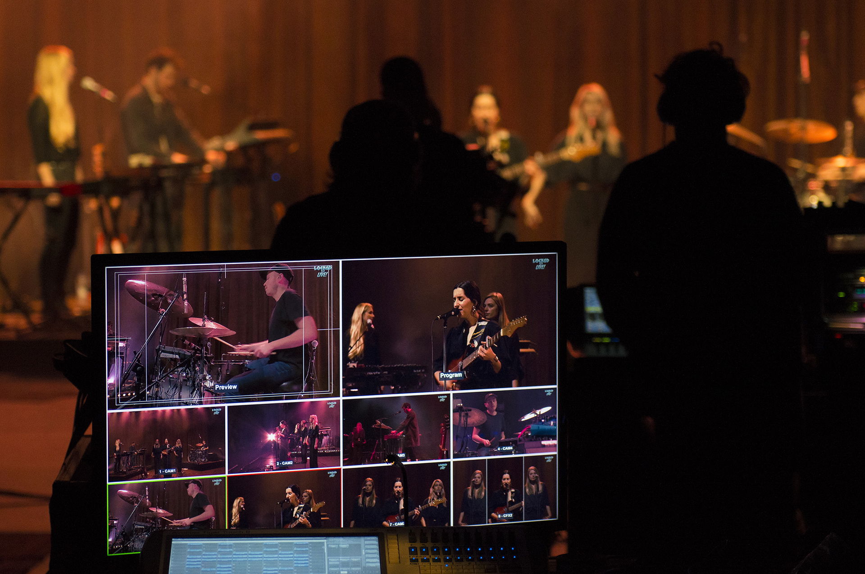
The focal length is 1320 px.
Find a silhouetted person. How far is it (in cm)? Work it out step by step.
Pixel: (708, 308)
Edges: (688, 52), (733, 536)
Size in the image = sqrt((733 - 688)**2 + (536 - 52)**2) = 486 px
True size ~ 112.0 cm
Distance from the camera = focal length * true size / size in the image = 1320 * 112.0 / 486 = 304.2 cm
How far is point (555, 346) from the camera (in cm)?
256.2
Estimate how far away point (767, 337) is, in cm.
301.5
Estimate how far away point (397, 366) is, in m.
2.482
